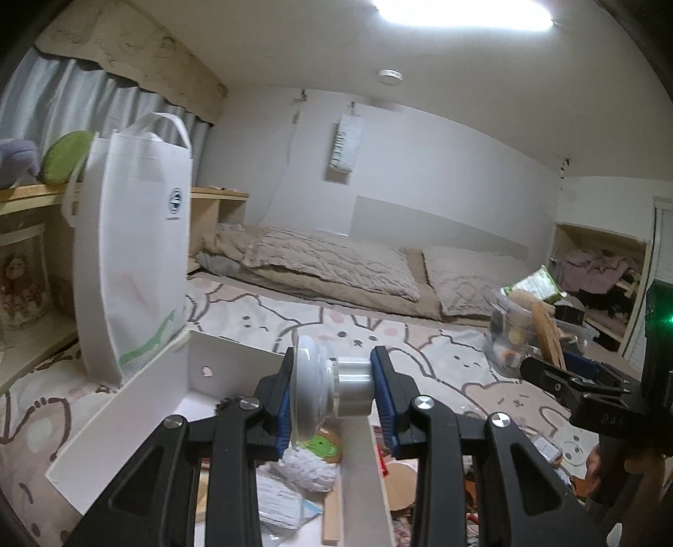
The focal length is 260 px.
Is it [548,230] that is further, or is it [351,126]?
[548,230]

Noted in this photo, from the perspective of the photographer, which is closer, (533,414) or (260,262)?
(533,414)

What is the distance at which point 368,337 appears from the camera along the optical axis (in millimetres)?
695

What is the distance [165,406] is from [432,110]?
155.6cm

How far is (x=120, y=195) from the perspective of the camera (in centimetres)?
23.8

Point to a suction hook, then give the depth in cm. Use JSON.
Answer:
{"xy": [324, 394], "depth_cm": 10.1}

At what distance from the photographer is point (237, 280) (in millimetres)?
873

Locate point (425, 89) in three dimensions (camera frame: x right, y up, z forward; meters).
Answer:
(0.422, 0.913, 0.873)

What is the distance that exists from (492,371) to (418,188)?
98.9 cm

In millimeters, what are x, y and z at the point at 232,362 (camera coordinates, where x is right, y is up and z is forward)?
(-150, -109, 351)

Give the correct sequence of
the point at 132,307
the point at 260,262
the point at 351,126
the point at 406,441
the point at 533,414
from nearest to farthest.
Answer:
the point at 406,441, the point at 132,307, the point at 533,414, the point at 260,262, the point at 351,126

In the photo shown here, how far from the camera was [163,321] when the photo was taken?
0.386 meters

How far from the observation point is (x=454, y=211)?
1269mm

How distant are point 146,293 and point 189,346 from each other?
111 mm

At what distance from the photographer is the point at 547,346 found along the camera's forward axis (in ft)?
0.461

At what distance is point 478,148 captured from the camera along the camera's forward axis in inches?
45.26

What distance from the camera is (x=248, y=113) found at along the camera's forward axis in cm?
111.4

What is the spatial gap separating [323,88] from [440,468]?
1.483 meters
